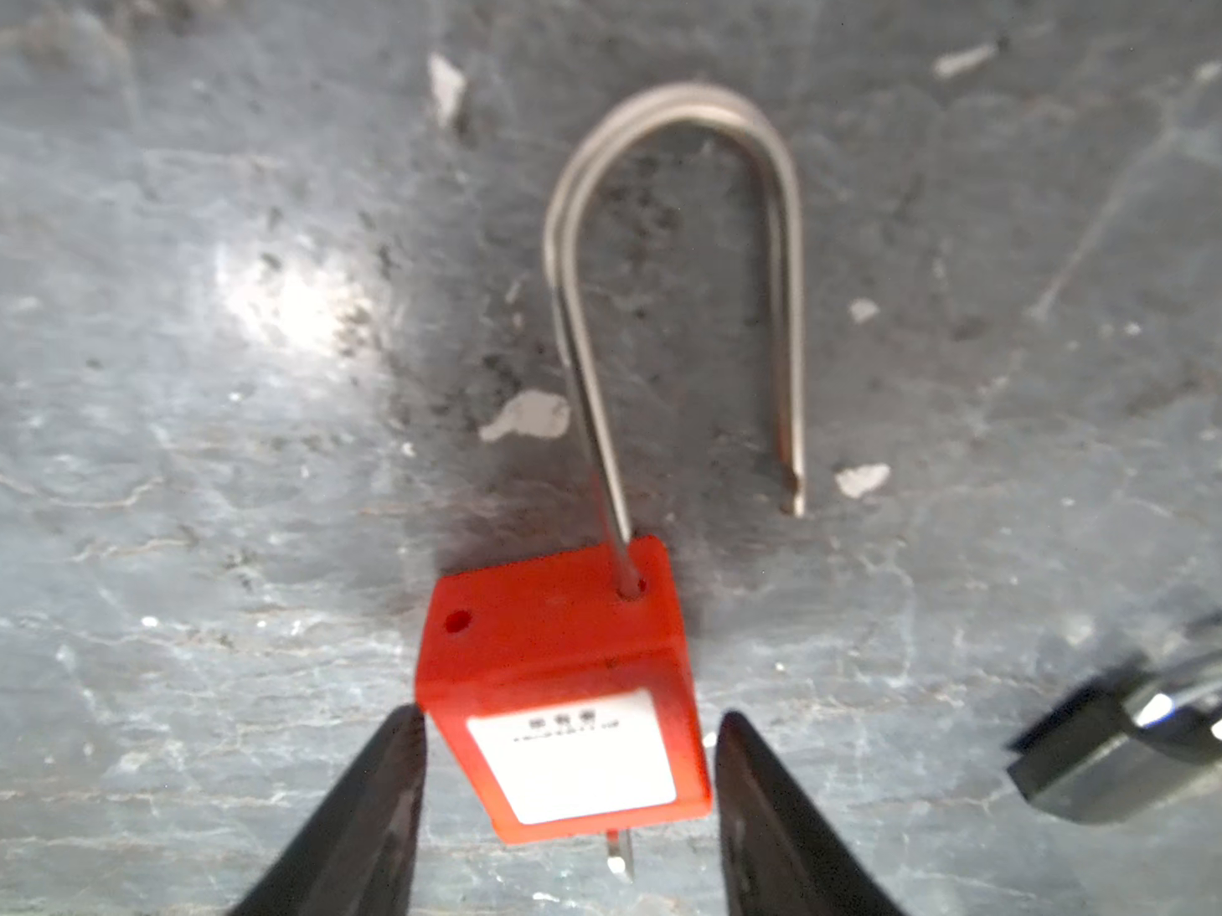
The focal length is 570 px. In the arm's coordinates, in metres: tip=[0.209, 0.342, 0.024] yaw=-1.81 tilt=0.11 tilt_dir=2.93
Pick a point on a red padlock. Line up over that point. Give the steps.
Red padlock: pixel (558, 695)
Where the gripper would land: (564, 737)
Offset right in the picture ≈ -0.001 m
Offset up in the picture ≈ 0.020 m
Picture right, in the arm's axes = (cos(yaw), sin(yaw)) = (cos(-1.81), sin(-1.81)) = (-0.237, -0.972)
Picture up, in the arm's axes = (-sin(yaw), cos(yaw)) = (0.972, -0.237)
Move = offset right · picture right + offset up · picture up = -0.001 · (-0.237, -0.972) + 0.020 · (0.972, -0.237) = (0.020, -0.004) m
New position = tip + move = (0.209, 0.342) + (0.020, -0.004) = (0.229, 0.338) m
Distance to move = √(0.020² + (-0.004)²) = 0.02040 m
Already lined up (within 0.02 m)? 0.02040 ≥ 0.02, so no
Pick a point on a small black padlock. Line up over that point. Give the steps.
Small black padlock: pixel (1134, 738)
Where the gripper would land: (564, 737)
Offset right in the picture ≈ 0.113 m
Offset up in the picture ≈ -0.016 m
Picture right, in the arm's axes = (cos(yaw), sin(yaw)) = (cos(-1.81), sin(-1.81)) = (-0.237, -0.972)
Picture up, in the arm's axes = (-sin(yaw), cos(yaw)) = (0.972, -0.237)
Move = offset right · picture right + offset up · picture up = 0.113 · (-0.237, -0.972) + (-0.016) · (0.972, -0.237) = (-0.042, -0.106) m
New position = tip + move = (0.209, 0.342) + (-0.042, -0.106) = (0.167, 0.236) m
Distance to move = √((-0.042)² + (-0.106)²) = 0.114 m
Already lined up (within 0.02 m)? 0.114 ≥ 0.02, so no
